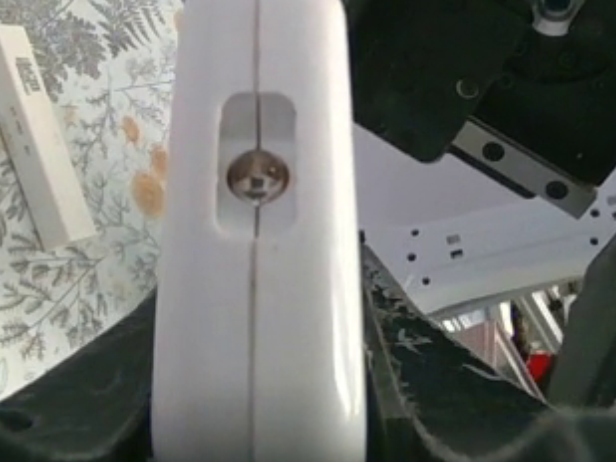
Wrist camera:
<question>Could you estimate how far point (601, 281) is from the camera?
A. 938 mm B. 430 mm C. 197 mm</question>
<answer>C</answer>
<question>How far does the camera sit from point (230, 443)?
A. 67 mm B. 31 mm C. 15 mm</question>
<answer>A</answer>
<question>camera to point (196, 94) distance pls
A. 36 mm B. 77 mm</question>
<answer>B</answer>
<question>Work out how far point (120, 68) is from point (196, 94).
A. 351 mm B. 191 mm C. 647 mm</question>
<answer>C</answer>
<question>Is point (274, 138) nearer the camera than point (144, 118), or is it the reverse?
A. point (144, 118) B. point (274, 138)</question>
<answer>B</answer>
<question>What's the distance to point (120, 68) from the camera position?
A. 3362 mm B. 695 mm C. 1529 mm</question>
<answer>B</answer>
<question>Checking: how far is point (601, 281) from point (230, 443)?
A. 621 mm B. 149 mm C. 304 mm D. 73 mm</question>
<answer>B</answer>
